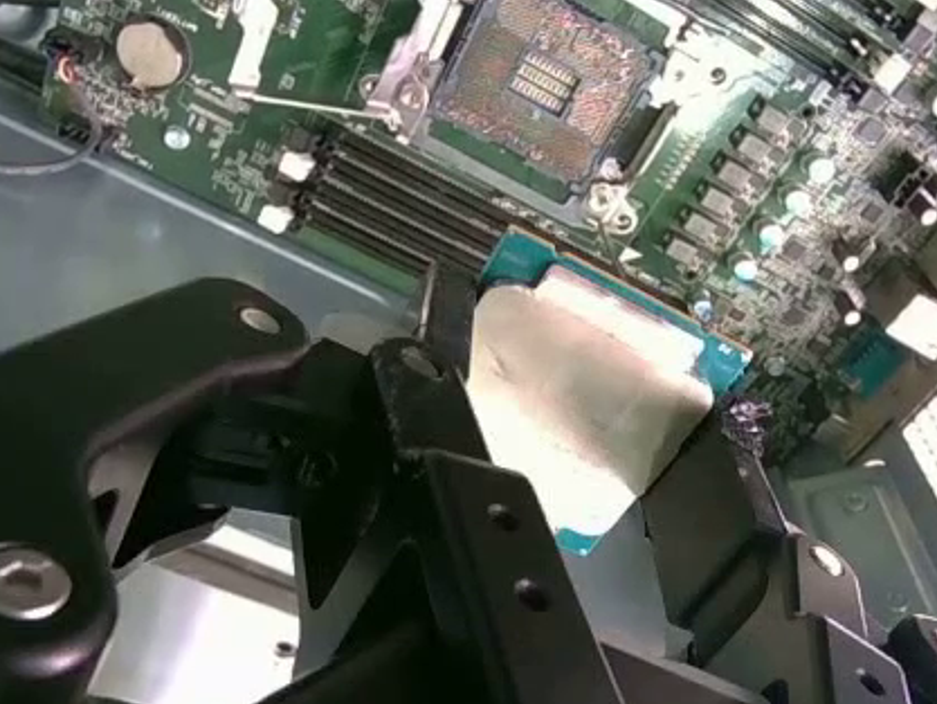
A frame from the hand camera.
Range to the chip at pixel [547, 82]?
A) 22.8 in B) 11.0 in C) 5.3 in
B)
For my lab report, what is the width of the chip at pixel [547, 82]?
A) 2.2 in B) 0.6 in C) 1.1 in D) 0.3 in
A)
